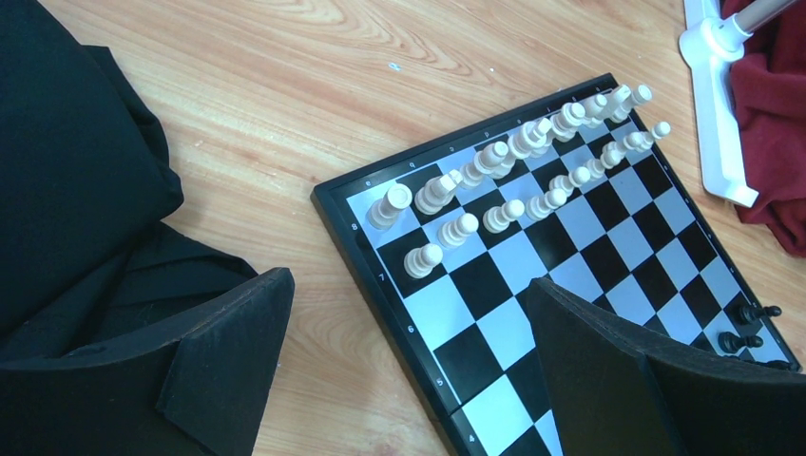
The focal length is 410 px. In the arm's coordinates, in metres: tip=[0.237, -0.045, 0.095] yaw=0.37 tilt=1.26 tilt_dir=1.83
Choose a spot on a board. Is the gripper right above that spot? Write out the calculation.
Board: pixel (625, 246)
Spot straight below the gripper: (356, 319)
Error right in the picture ≈ 0.186 m
Error up in the picture ≈ 0.062 m
Picture right, in the arm's axes = (cos(yaw), sin(yaw)) = (cos(0.37), sin(0.37)) = (0.932, 0.362)
Picture up, in the arm's axes = (-sin(yaw), cos(yaw)) = (-0.362, 0.932)
Move = error right × picture right + error up × picture up = 0.186 × (0.932, 0.362) + 0.062 × (-0.362, 0.932) = (0.151, 0.125) m
New position = tip + move = (0.237, -0.045) + (0.151, 0.125) = (0.388, 0.080) m
Length of the move = √(0.151² + 0.125²) = 0.196 m
Lined up (within 0.02 m)? 0.196 ≥ 0.02, so no
